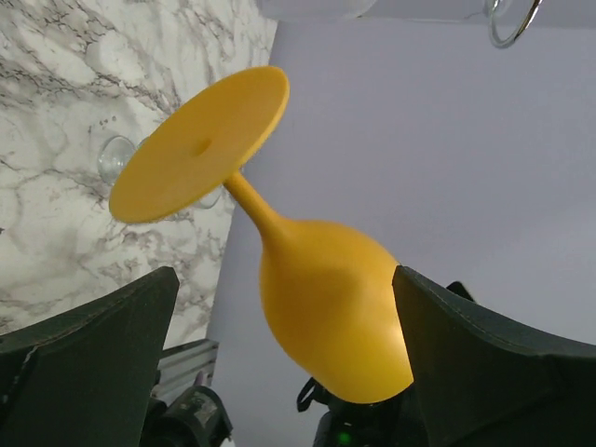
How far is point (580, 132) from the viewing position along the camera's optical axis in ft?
2.209

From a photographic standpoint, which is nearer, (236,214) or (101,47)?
(101,47)

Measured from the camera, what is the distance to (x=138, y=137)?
424 mm

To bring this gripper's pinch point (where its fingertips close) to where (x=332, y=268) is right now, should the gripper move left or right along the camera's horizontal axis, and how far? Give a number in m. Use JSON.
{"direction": "right", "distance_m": 0.021}

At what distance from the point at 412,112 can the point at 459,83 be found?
0.110 m

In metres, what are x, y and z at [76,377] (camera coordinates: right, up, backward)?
(-0.052, -0.035, -0.084)

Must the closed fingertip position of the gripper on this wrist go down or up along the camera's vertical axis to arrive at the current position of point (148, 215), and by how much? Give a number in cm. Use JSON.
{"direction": "up", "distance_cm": 2.2}

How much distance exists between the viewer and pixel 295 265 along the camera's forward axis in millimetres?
161

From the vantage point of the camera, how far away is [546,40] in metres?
0.711

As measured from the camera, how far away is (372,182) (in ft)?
2.435

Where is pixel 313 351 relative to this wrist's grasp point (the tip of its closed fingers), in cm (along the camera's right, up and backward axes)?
(1.3, -4.0, -2.4)

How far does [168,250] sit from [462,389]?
1.630 feet

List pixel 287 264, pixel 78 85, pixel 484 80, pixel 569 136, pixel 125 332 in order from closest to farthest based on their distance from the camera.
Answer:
pixel 125 332
pixel 287 264
pixel 78 85
pixel 569 136
pixel 484 80

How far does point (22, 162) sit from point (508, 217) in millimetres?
727

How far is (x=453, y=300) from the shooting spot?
0.104 meters

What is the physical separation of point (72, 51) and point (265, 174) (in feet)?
1.594

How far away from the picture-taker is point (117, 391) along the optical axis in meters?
0.102

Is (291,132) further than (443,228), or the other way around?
(291,132)

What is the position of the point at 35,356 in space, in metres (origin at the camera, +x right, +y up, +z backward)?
(-0.052, -0.025, -0.071)

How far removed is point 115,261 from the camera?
16.53 inches

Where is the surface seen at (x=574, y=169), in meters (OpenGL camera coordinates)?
(0.504, 0.109, -0.666)

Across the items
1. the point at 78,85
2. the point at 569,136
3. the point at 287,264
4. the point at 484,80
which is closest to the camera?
the point at 287,264

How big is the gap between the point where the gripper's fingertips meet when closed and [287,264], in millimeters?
12

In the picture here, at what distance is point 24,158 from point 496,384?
35.6 cm

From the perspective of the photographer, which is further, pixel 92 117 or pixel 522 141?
pixel 522 141

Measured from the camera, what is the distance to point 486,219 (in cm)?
68.7

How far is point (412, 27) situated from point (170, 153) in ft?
2.641
